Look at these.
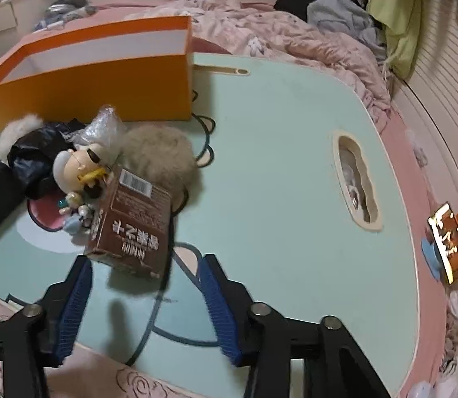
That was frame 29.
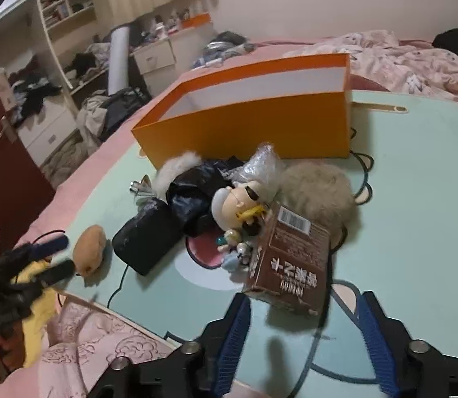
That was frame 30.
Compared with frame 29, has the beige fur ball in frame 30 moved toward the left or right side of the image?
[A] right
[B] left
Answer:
A
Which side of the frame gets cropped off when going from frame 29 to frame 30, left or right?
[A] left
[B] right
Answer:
B
